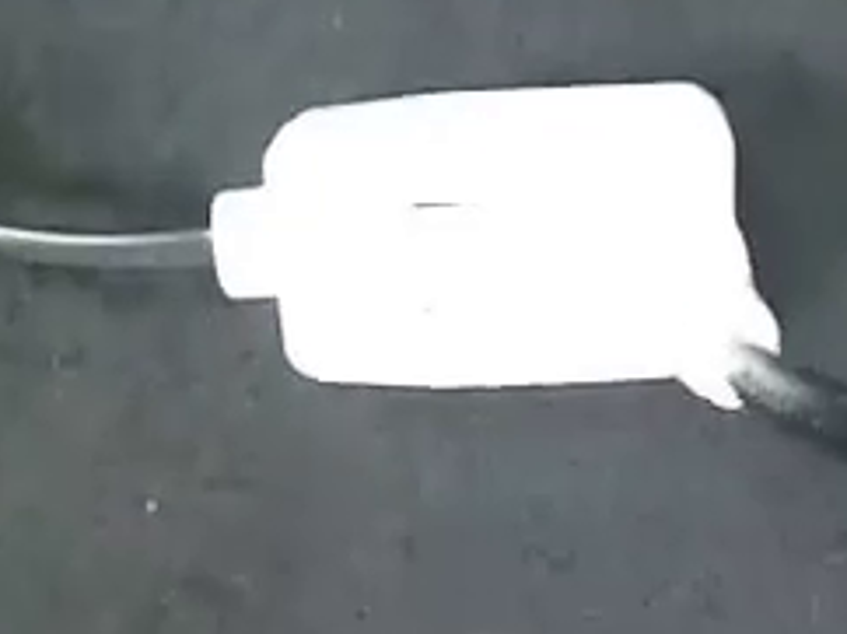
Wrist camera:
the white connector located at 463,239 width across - 32 millimeters.
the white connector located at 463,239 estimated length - 59 millimeters.
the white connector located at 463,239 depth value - 171 millimeters.
